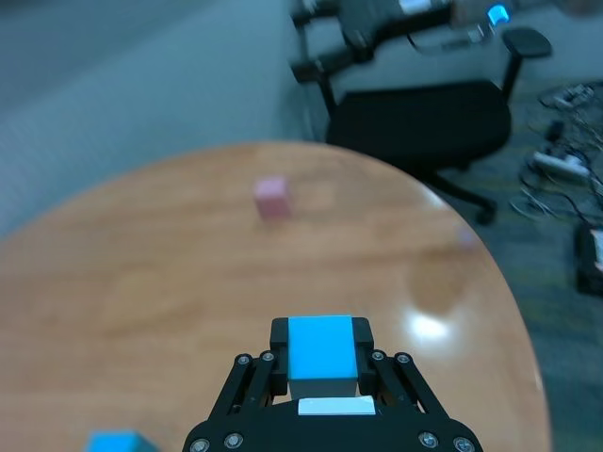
So how far away from us is the black office chair @ <425, 117> in this picture? [inches] 44.1 inches
What distance separates pixel <300, 33> from the black office chair @ <425, 117>? [inches] 21.2 inches
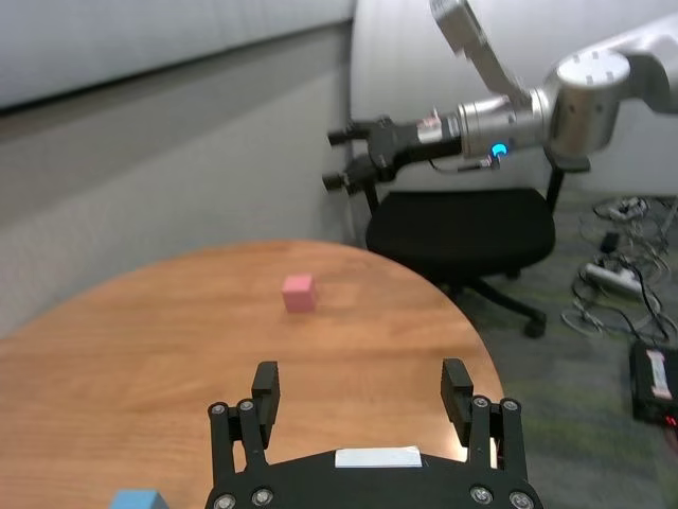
So how far away from us is pixel <334, 216> in this picture? [inches] 56.4 inches
What distance separates the black office chair @ <461, 233> from pixel <285, 341>? [inches] 34.8 inches
